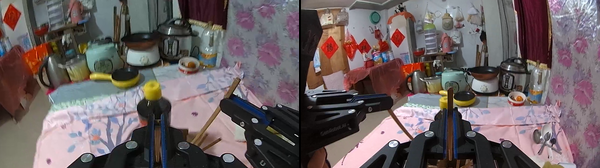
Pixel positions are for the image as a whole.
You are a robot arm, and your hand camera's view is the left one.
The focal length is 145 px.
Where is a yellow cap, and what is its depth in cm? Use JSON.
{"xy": [153, 97], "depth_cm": 28.0}
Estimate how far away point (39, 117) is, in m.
1.211
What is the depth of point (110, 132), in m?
0.492
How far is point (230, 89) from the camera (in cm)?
14.9
